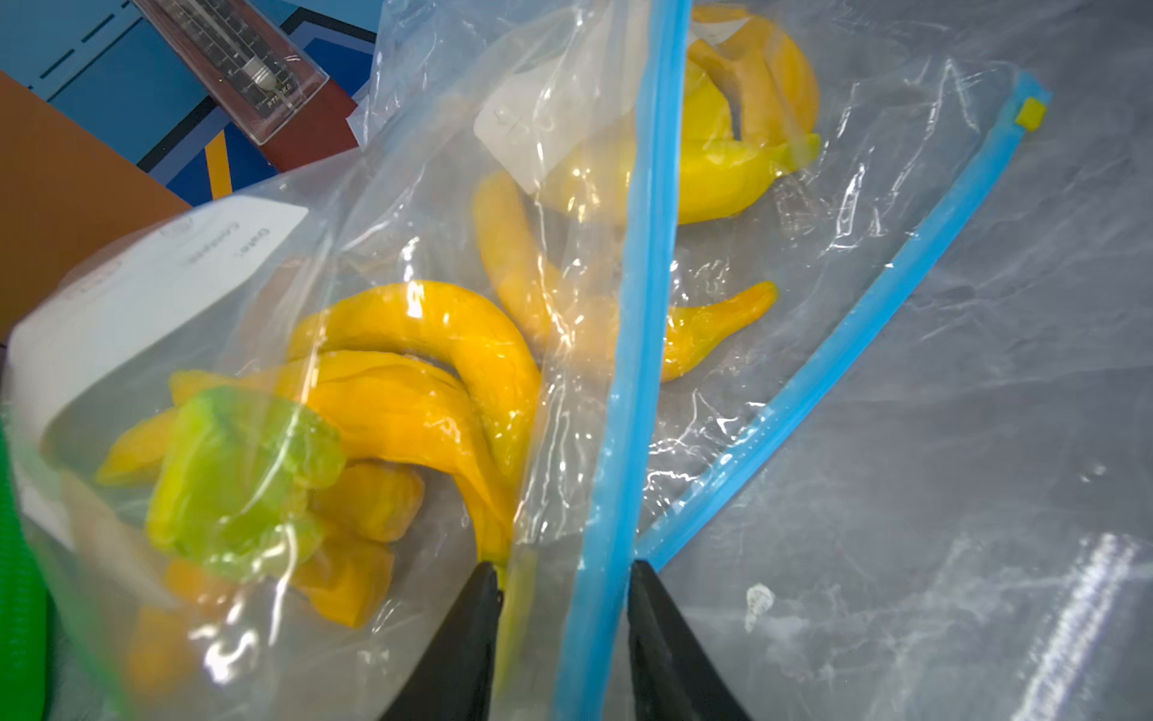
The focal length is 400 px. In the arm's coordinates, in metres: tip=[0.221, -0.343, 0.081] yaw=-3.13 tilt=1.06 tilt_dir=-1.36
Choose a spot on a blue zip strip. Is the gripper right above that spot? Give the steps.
Blue zip strip: at (674, 529)
Going straight down, the gripper lands at: (625, 596)
Error right in the image ≈ 0.020 m
Error up in the image ≈ 0.020 m
Image right, in the arm's axes = (cos(yaw), sin(yaw)) = (cos(-3.13), sin(-3.13)) = (-1.000, -0.012)
Image up, in the arm's axes = (-sin(yaw), cos(yaw)) = (0.012, -1.000)
Move = error right · image right + error up · image up = 0.020 · (-1.000, -0.012) + 0.020 · (0.012, -1.000) = (-0.020, -0.020) m
Target = tip + move = (0.221, -0.343) + (-0.020, -0.020) = (0.201, -0.363) m
Distance to move = √((-0.020)² + (-0.020)²) = 0.028 m
Lined up (within 0.02 m)? 0.028 ≥ 0.02, so no
